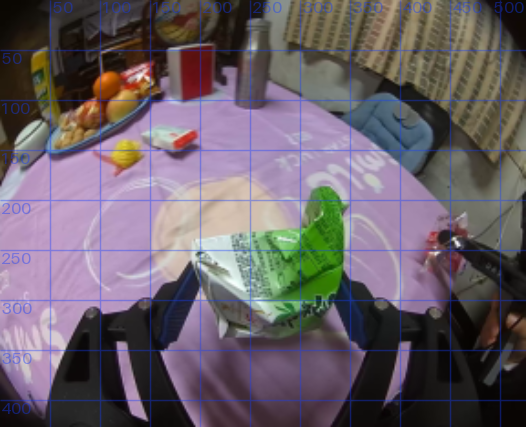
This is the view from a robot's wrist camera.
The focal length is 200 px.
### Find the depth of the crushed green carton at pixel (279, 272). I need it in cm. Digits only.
9.2

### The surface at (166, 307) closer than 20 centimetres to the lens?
yes

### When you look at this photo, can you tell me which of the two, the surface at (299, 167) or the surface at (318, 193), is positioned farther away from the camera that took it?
surface at (299, 167)

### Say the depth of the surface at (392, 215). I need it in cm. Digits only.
25.9

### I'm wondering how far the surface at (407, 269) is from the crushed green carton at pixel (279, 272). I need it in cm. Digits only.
21.5

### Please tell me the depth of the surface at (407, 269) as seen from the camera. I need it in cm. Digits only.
20.3

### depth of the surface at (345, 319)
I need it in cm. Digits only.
7.9

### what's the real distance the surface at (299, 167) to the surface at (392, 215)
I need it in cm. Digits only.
16.2

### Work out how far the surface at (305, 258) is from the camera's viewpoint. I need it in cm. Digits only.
8.7

